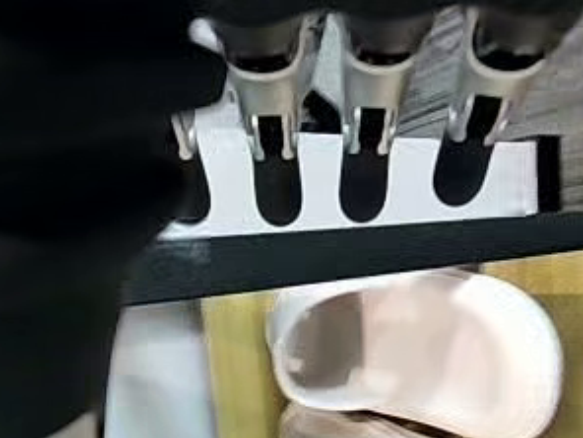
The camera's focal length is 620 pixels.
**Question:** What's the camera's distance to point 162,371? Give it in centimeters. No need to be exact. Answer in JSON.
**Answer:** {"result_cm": 48}

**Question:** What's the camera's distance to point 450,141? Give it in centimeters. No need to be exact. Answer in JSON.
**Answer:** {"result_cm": 18}

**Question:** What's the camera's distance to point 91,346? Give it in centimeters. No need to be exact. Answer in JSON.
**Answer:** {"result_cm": 6}

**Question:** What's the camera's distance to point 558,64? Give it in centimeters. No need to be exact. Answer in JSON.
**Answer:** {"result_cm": 79}

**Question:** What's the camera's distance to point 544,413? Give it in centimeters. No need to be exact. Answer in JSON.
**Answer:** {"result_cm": 29}

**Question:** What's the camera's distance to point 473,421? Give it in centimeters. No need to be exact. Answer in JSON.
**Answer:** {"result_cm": 32}

